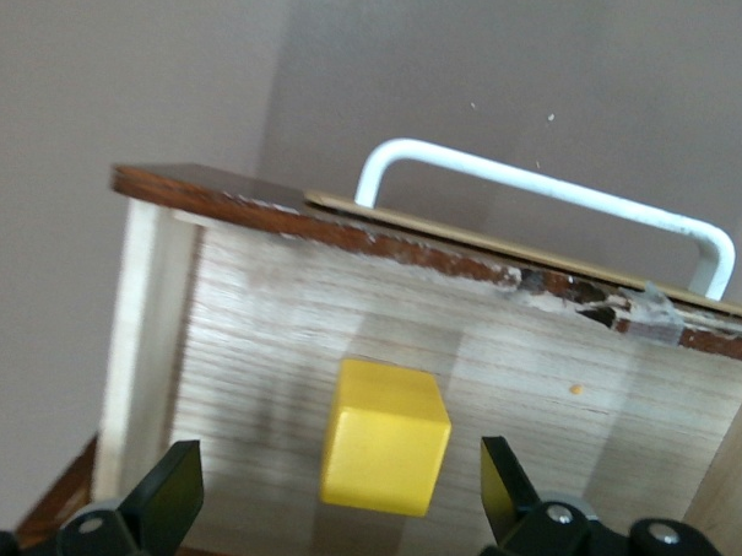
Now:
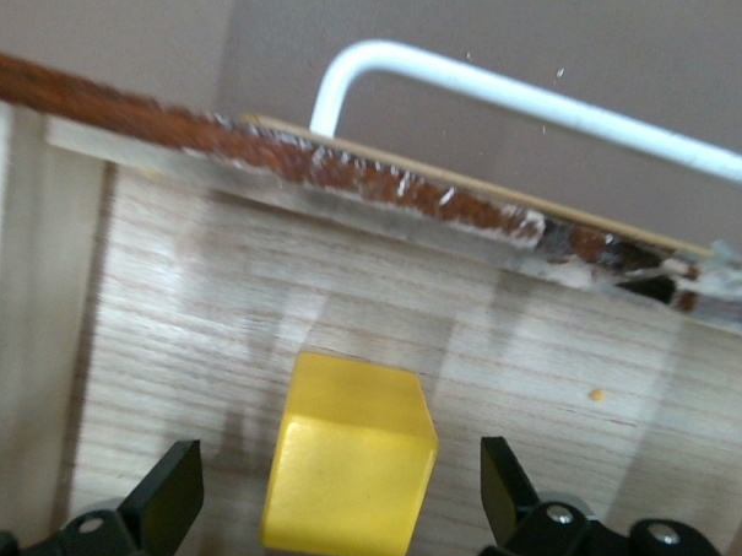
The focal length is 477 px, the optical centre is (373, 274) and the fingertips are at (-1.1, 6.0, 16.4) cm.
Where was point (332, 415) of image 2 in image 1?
[370, 406]
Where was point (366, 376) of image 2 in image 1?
[394, 376]
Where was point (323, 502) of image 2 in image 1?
[366, 470]
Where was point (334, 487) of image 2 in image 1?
[374, 459]
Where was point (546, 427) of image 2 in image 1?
[536, 415]
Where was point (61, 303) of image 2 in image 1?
[168, 325]
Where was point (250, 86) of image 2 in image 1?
[291, 135]
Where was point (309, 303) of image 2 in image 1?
[350, 321]
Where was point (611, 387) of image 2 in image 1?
[587, 383]
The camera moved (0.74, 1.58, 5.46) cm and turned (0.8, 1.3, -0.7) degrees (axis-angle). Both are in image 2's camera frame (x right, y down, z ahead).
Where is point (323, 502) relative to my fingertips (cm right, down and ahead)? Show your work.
In image 1: (366, 470)
Lens distortion: small
Corrected for the turn = (366, 470) rotated by (-0.8, -1.3, 0.7) degrees = (353, 478)
Parallax in x = 353 - 323 = 30 px
Pixels from centre = 353 - 373 = -20 px
Depth = (focal length · move right - pixels from centre · move ahead) / parallax = (477 · 0.74 - (-20) · 5.46) / 30 = (352.98 - (-109.2)) / 30 = 462.18 / 30 = 15.4 cm
Right of the camera = (x - centre x) · depth / focal length = (323 - 373) · 15.4 / 477 = -1.6 cm
Down from the camera = (y - centre y) · depth / focal length = (502 - 274) · 15.4 / 477 = 7.4 cm
Offset = (right, down, depth) - fingertips = (-1.6, 7.4, 15.4) - (-1.1, 6.0, 16.4) = (-0.5, 1.4, -1.0) cm
Between the fingers? maybe
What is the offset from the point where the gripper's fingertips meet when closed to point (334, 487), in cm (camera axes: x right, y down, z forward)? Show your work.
In image 1: (374, 459)
Lens distortion: small
Corrected for the turn = (374, 459) rotated by (-0.8, -1.3, 0.7) degrees = (361, 467)
Parallax in x = 361 - 334 = 27 px
Pixels from centre = 361 - 373 = -12 px
Depth = (focal length · move right - pixels from centre · move ahead) / parallax = (477 · 0.74 - (-12) · 5.46) / 27 = (352.98 - (-65.52)) / 27 = 418.5 / 27 = 15.5 cm
Right of the camera = (x - centre x) · depth / focal length = (334 - 373) · 15.5 / 477 = -1.3 cm
Down from the camera = (y - centre y) · depth / focal length = (487 - 274) · 15.5 / 477 = 6.9 cm
Offset = (right, down, depth) - fingertips = (-1.3, 6.9, 15.5) - (-1.1, 6.0, 16.4) = (-0.2, 0.9, -0.9) cm
Between the fingers? yes
